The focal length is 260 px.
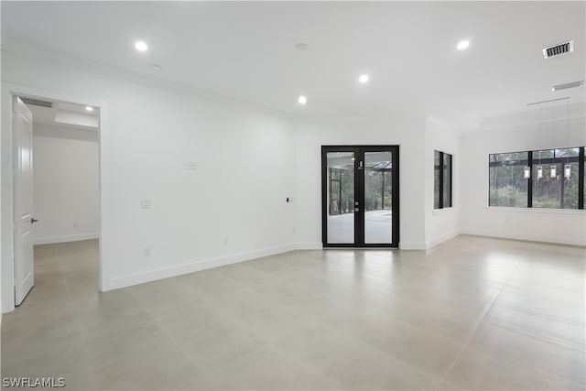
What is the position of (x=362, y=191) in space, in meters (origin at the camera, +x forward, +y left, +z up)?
(6.18, -1.62, 0.09)

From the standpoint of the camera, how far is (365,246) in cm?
621

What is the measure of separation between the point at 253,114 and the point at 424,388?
4933mm

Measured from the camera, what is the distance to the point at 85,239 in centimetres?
732

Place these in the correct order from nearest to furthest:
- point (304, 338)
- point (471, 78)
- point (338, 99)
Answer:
1. point (304, 338)
2. point (471, 78)
3. point (338, 99)

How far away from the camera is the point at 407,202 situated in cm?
609

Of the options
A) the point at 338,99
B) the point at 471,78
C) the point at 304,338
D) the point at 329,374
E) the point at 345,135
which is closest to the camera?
the point at 329,374

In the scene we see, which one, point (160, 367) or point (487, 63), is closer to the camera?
point (160, 367)

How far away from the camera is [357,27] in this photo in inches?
109

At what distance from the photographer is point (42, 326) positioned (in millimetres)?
2721

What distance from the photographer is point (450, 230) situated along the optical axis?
7.55m

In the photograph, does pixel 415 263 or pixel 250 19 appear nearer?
pixel 250 19

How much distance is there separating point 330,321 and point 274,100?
156 inches

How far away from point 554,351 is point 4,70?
627 centimetres

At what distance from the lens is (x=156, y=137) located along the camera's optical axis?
411 cm

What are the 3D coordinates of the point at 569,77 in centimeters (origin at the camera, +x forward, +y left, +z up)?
(415, -436, 186)

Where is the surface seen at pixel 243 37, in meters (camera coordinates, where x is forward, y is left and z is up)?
(2.95, 0.56, 1.77)

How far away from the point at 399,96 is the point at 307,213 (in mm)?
3053

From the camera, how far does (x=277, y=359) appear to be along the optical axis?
219cm

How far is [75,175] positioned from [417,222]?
892 centimetres

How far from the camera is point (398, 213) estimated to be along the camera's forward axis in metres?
6.13

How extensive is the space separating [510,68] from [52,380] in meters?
6.15

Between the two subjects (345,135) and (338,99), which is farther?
(345,135)
